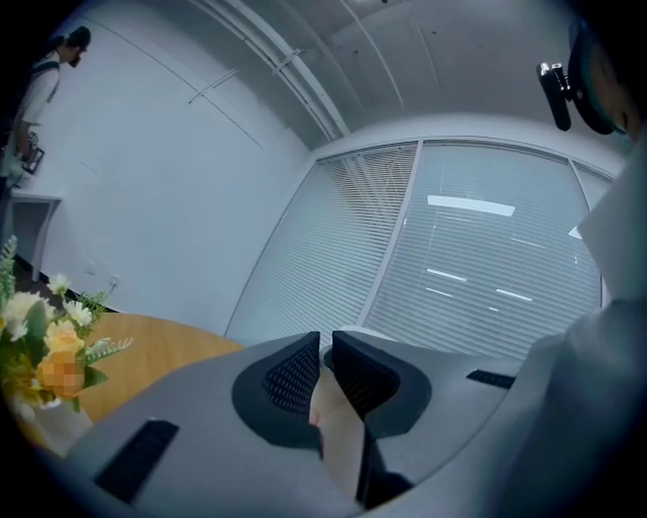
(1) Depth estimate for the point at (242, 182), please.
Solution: 110.3cm
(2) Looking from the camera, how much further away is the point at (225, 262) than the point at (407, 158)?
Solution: 25.7cm
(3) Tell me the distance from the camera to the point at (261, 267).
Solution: 118.1cm
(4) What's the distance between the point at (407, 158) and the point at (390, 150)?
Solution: 19.4cm
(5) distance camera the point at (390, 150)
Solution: 96.1cm
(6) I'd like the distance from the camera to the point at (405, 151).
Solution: 88.0cm
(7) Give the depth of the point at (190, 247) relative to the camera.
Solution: 90.6cm
